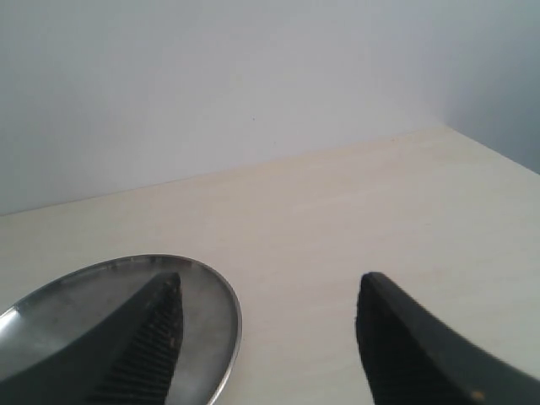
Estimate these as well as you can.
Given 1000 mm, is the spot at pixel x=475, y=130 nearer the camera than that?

yes

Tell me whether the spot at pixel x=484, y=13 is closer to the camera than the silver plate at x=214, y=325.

no

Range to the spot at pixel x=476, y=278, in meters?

Close to 0.407 m.

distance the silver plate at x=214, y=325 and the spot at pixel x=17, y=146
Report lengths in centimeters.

approx 46.3 cm

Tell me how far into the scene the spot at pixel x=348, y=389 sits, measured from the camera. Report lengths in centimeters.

Depth: 32.0 cm.

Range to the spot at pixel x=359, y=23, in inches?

About 25.1 in from the camera.

